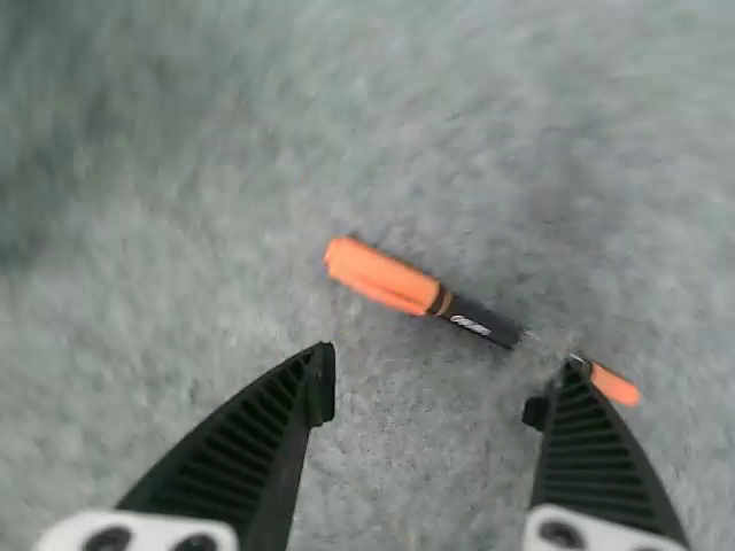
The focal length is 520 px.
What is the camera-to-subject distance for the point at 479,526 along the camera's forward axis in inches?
8.44

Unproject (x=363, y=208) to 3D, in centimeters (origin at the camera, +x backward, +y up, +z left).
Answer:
(-19.0, 2.5, 0.6)

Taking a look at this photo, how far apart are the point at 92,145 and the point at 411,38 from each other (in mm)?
116

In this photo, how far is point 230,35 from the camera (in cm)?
17.5

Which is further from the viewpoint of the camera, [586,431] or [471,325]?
[471,325]

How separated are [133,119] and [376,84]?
0.273 ft

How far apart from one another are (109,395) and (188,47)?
11.8 cm

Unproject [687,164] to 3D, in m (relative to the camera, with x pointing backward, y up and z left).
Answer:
(-0.227, 0.049, -0.135)

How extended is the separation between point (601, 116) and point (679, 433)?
0.483 feet

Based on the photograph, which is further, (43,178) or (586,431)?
(43,178)

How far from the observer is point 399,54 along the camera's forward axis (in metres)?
0.190

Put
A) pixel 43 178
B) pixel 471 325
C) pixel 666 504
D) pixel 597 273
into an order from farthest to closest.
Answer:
pixel 597 273 → pixel 471 325 → pixel 43 178 → pixel 666 504

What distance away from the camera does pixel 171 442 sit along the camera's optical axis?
17.9 centimetres

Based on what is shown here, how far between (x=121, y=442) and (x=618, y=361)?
19.8 cm

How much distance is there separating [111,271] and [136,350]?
2.7 centimetres

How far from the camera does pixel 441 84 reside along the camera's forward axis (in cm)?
19.5

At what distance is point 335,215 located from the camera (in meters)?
0.188

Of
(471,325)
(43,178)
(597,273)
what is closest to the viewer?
(43,178)

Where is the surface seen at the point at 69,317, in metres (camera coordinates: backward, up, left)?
(-0.167, -0.013, 0.099)

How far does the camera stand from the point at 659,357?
0.231 meters

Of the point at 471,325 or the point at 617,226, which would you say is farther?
the point at 617,226

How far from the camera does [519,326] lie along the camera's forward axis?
21.1 cm

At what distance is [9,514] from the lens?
16.7 centimetres
